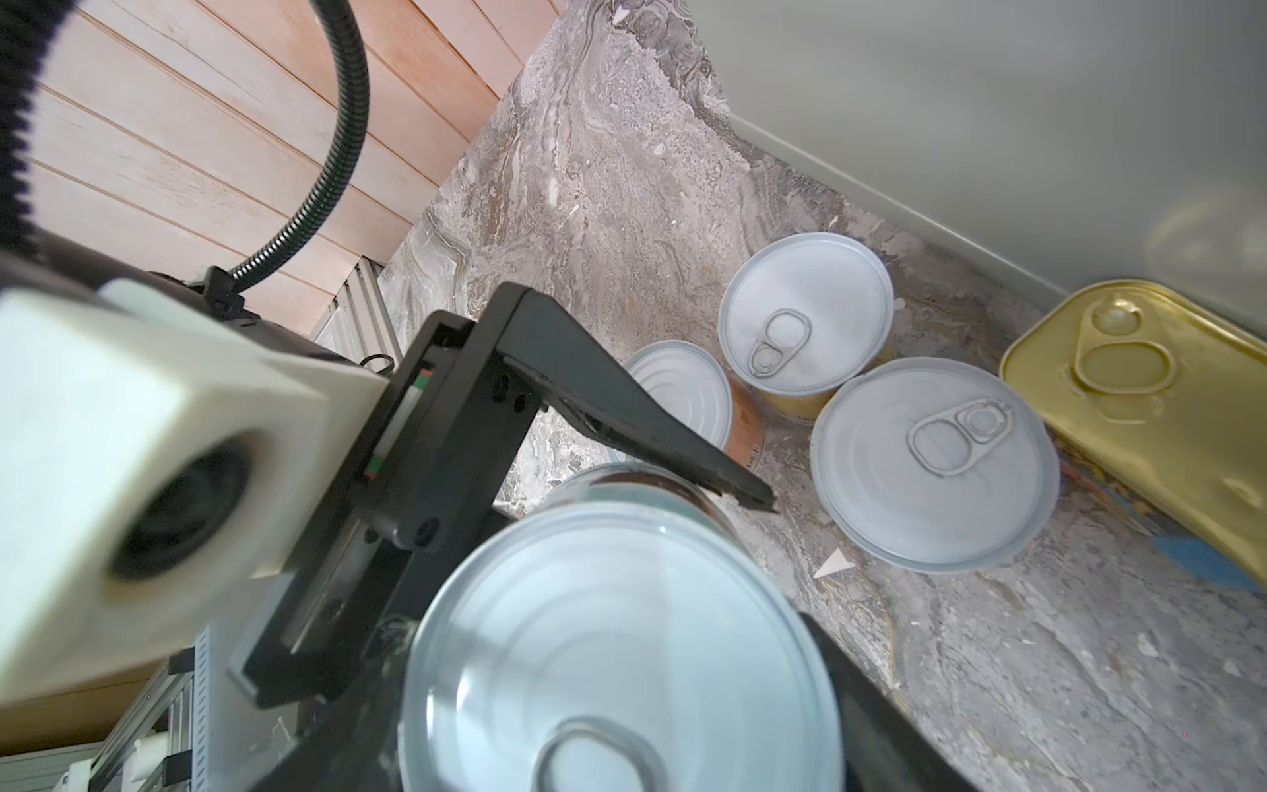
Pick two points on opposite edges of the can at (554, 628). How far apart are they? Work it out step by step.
Real span ≈ 6.7 cm
Endpoints: (418, 628), (808, 628)
Span in the image = 808 - 418 = 390 px
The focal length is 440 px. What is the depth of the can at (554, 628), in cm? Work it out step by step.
Distance = focal length * real span / span in the image = 440 * 6.7 / 390 = 7.6 cm
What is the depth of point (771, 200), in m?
0.292
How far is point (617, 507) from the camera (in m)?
0.077
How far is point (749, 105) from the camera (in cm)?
27.6
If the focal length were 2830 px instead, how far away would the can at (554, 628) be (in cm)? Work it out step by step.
Distance = focal length * real span / span in the image = 2830 * 6.7 / 390 = 48.6 cm
